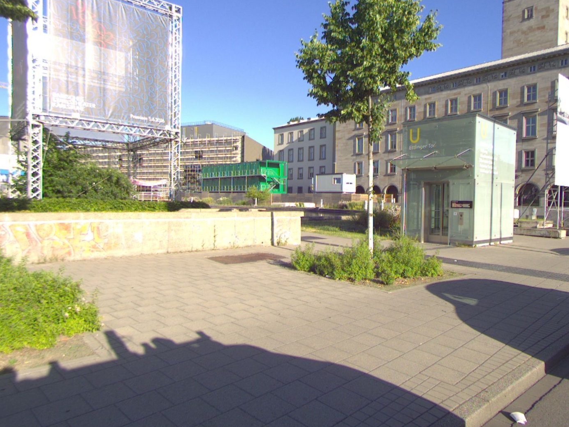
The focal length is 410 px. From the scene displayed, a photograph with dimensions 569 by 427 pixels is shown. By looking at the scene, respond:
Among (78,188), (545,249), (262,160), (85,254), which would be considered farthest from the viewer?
(262,160)

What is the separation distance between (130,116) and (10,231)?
8.73m

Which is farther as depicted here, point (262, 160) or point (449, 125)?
point (262, 160)

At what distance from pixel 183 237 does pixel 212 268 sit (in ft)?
7.71

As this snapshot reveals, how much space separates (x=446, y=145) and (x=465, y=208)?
219cm

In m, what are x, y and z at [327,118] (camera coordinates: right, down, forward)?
(0.92, -1.92, 8.55)

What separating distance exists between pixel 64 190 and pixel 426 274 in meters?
12.8

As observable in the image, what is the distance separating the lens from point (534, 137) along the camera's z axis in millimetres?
51574

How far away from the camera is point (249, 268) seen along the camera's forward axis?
784cm

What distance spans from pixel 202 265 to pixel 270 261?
1439 mm

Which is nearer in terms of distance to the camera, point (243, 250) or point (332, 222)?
point (243, 250)

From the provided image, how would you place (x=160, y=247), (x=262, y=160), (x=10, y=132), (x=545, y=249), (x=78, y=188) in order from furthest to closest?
1. (x=262, y=160)
2. (x=10, y=132)
3. (x=78, y=188)
4. (x=545, y=249)
5. (x=160, y=247)

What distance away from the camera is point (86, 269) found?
7257 mm

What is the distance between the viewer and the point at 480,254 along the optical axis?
1089 cm

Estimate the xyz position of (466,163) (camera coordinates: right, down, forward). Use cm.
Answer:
(593, -157, 1309)

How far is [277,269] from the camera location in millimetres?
7789

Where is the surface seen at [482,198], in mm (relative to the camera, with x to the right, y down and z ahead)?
(6552, -468, 13280)

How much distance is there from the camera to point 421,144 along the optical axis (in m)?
14.5

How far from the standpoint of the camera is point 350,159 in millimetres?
75461

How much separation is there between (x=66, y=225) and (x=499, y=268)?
9.00 metres

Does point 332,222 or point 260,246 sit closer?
point 260,246

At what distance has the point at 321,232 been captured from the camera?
15.9 metres

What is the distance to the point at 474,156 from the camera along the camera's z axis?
42.8 ft
